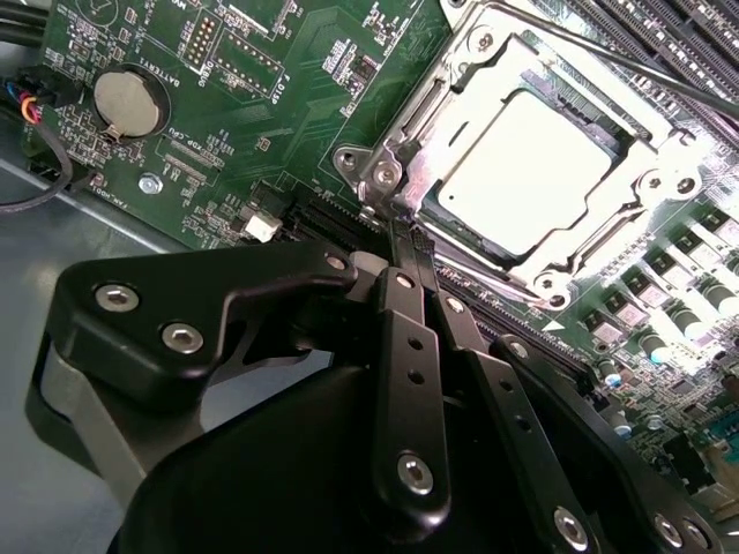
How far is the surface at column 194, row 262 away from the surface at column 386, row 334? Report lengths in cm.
4.0 cm.
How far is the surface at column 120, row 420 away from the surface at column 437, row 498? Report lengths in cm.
4.6 cm.
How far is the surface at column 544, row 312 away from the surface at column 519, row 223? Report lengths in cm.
4.5 cm.
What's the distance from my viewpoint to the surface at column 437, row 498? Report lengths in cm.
6.2 cm.
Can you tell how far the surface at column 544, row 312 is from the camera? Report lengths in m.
0.176 m.
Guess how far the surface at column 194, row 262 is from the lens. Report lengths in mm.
88 mm.
